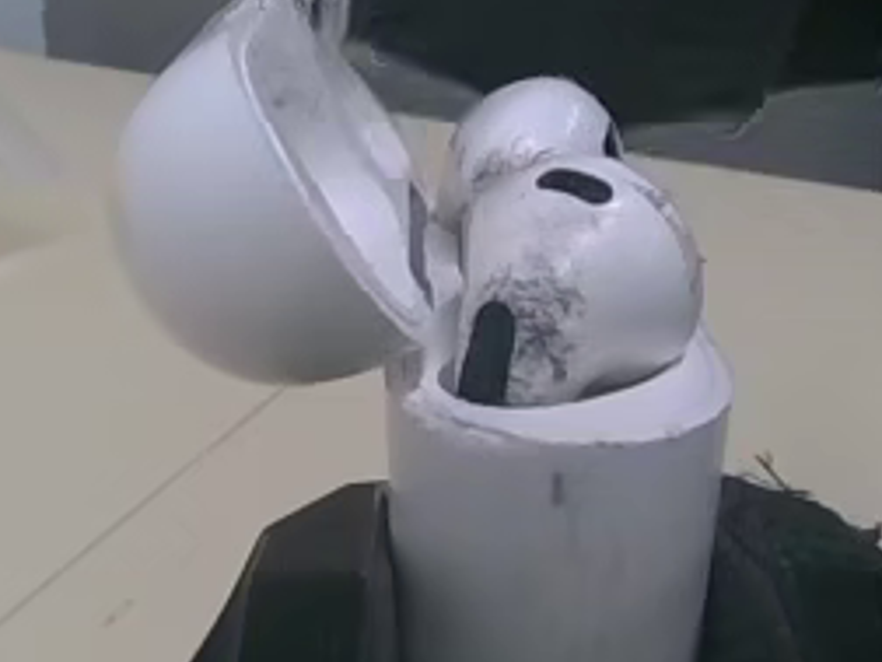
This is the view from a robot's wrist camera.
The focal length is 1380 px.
### If the lid were stacked directly on top of the white earbud at <579, 260>, which way would the lid have to shift sideways in the image: right or left?
right

### Someone meant to say 'the left one' of the lid and the white earbud at <579, 260>, as the camera sees them, but said 'the right one' by mistake. Which did they intend, the white earbud at <579, 260> or the lid?
the lid

